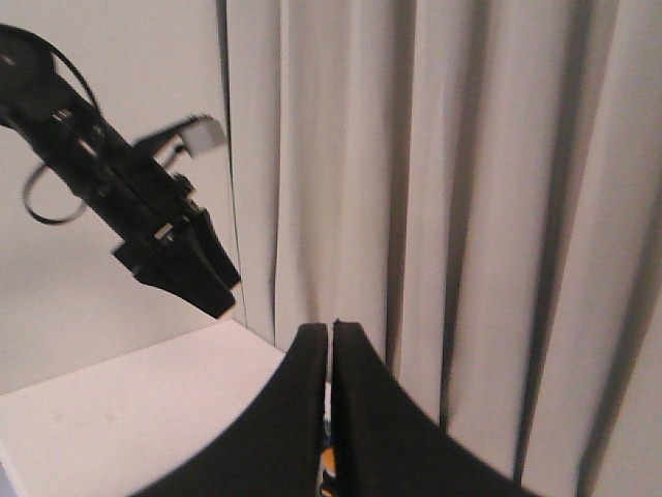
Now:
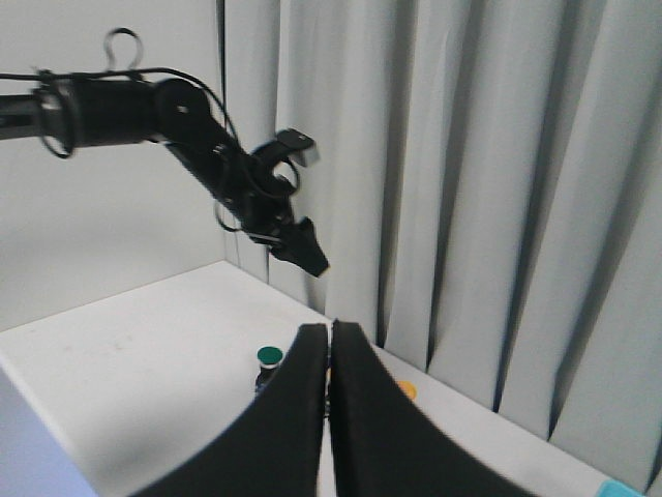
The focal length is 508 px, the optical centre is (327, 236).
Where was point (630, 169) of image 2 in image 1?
[650, 226]
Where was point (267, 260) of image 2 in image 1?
[273, 320]
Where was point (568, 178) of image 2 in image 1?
[581, 237]
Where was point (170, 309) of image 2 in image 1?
[168, 373]
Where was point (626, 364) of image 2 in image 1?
[660, 447]
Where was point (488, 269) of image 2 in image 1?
[501, 335]
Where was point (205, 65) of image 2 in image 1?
hidden
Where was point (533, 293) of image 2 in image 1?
[551, 363]
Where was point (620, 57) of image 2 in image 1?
[629, 107]
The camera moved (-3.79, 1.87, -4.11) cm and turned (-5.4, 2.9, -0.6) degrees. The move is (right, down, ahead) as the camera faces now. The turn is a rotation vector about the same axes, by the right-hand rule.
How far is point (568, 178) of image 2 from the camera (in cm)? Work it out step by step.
In image 1: (581, 237)
Lens distortion: small
Without the rotation = (581, 237) rotated by (5.4, -2.9, 0.6) degrees = (551, 192)
Shift in x = 551 - 568 = -17 px
Pixels from centre = 551 - 327 = 224 px
Depth = (focal length × move right - pixels from centre × move ahead) / shift = (508 × (-3.79) - 224 × (-4.11)) / (-17) = (-1925.32 - (-920.64)) / (-17) = -1004.68 / (-17) = 59.1 cm
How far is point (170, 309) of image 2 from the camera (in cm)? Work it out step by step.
In image 1: (168, 373)
Lens distortion: small
Without the rotation = (168, 373) rotated by (5.4, -2.9, 0.6) degrees = (142, 323)
Shift in x = 142 - 170 = -28 px
Pixels from centre = 142 - 327 = -185 px
Depth = (focal length × move right - pixels from centre × move ahead) / shift = (508 × (-3.79) - (-185) × (-4.11)) / (-28) = (-1925.32 - 760.35) / (-28) = -2685.67 / (-28) = 95.9 cm
